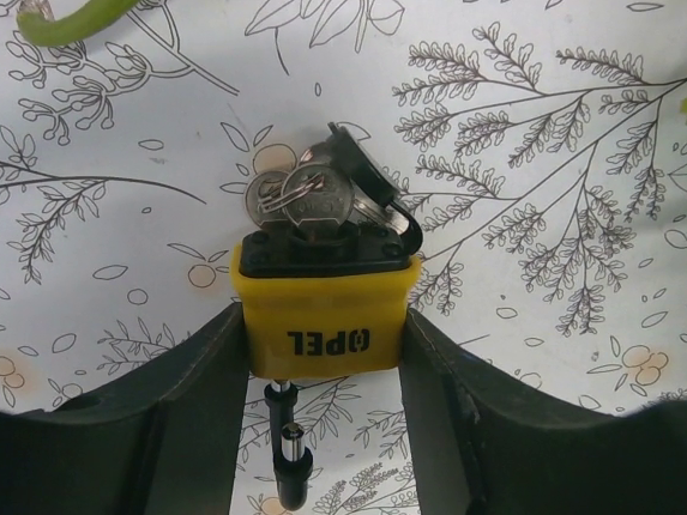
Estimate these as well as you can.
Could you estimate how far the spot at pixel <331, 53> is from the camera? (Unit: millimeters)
It's 126 millimeters away.
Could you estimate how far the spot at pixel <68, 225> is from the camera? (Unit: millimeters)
It's 139 millimeters away.
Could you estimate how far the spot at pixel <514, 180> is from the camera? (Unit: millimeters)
It's 140 millimeters away.
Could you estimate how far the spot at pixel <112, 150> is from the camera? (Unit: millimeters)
It's 132 millimeters away.
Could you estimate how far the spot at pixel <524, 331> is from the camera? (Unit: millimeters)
It's 156 millimeters away.
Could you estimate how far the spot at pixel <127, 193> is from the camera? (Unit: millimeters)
It's 137 millimeters away.
